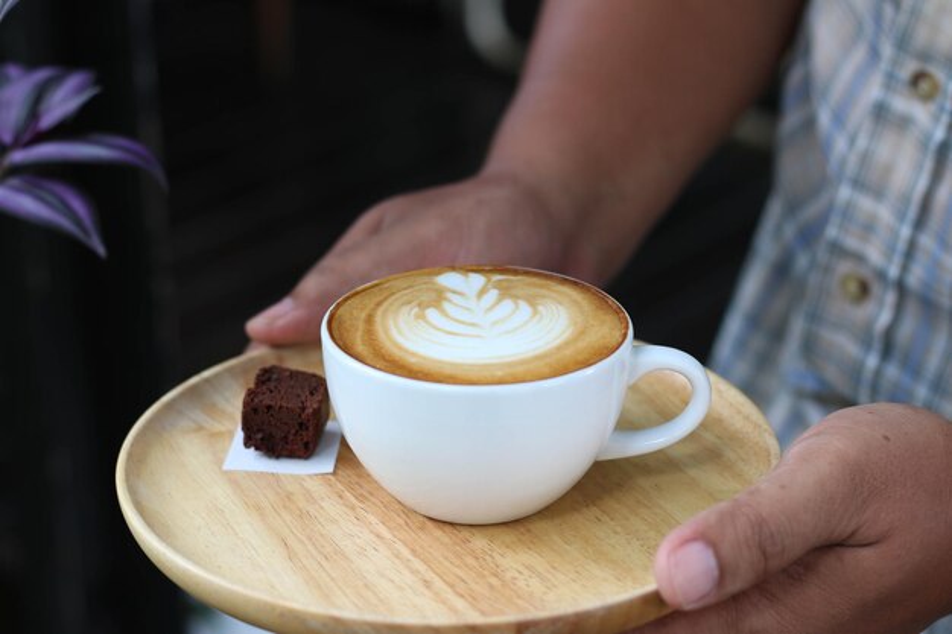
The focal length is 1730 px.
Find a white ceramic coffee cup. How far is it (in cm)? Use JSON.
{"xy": [498, 431], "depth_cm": 57.7}
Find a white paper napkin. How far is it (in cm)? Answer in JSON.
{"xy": [286, 464], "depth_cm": 63.6}
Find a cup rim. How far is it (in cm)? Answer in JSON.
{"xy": [467, 386], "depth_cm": 57.1}
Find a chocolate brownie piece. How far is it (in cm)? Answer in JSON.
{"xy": [285, 412], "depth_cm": 63.7}
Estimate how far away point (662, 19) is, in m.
0.861
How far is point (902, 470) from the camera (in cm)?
61.0
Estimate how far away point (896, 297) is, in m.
0.798
